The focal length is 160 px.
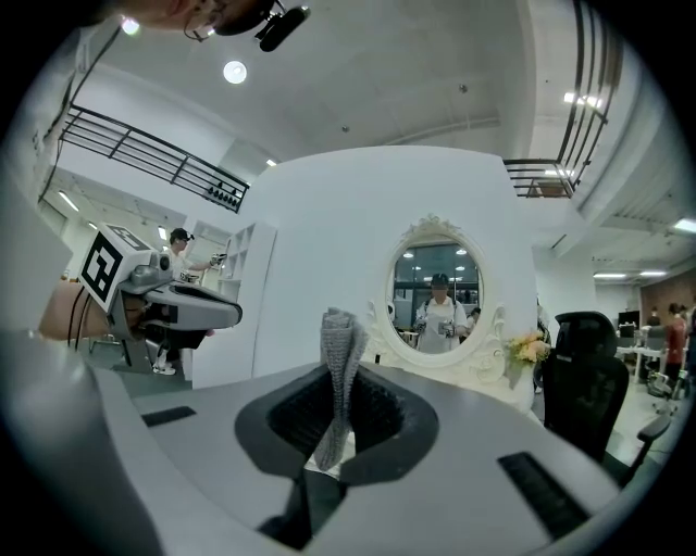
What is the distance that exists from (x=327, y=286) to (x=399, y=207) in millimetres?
651

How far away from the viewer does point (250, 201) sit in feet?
8.74

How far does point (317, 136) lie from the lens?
377.3cm

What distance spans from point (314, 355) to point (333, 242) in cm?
75.9

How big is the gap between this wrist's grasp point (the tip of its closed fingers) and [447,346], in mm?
713

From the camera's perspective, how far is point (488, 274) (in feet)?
1.84

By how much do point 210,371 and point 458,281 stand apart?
1.94 m

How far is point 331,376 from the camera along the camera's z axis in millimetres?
91

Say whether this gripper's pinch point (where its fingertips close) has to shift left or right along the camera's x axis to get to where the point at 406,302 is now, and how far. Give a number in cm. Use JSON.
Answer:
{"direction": "right", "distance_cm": 30.8}

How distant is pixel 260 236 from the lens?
1.51 m

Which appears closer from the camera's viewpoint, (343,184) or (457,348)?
(457,348)

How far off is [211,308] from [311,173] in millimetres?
1920

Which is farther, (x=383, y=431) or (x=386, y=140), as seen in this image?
(x=386, y=140)

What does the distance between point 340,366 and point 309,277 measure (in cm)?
111.1

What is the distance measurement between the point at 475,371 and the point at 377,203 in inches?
40.56

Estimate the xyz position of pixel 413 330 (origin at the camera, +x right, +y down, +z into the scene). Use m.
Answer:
(0.322, 0.233, 0.716)

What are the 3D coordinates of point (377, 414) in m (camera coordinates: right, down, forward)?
(0.017, 0.068, 0.069)

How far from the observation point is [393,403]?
62 millimetres

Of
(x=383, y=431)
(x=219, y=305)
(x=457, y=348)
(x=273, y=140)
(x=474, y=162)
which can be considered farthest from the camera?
(x=273, y=140)

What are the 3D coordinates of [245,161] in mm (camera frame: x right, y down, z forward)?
(-2787, -3362, 3590)

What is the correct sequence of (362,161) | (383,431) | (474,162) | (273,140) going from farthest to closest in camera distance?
1. (273,140)
2. (362,161)
3. (474,162)
4. (383,431)

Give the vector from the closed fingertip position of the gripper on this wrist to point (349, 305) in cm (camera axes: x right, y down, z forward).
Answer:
(3.4, 8.8, 81.3)

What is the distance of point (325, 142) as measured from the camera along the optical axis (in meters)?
3.99

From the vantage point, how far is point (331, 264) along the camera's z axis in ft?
3.54

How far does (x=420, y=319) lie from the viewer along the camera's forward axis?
717 millimetres

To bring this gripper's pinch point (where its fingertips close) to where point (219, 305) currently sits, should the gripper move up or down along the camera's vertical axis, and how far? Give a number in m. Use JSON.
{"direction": "up", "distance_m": 0.025}

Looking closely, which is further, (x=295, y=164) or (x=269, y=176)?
(x=269, y=176)
